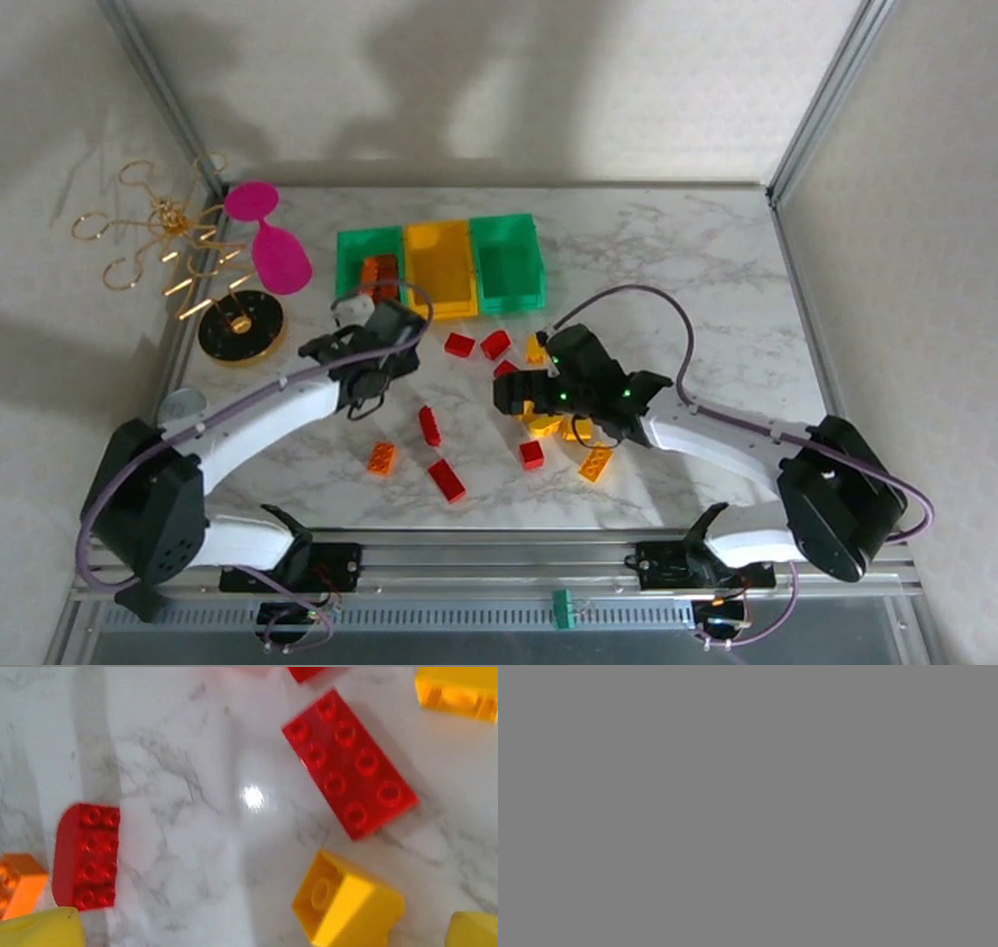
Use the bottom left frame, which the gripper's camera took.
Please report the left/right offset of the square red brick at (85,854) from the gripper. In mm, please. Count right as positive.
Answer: -106
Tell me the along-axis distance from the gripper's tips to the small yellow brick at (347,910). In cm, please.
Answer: 4.0
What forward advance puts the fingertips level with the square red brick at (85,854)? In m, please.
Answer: 0.109
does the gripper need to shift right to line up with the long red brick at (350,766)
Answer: Yes.
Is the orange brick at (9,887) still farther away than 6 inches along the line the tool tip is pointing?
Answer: No.
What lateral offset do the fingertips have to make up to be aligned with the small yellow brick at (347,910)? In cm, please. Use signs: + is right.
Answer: +3.2
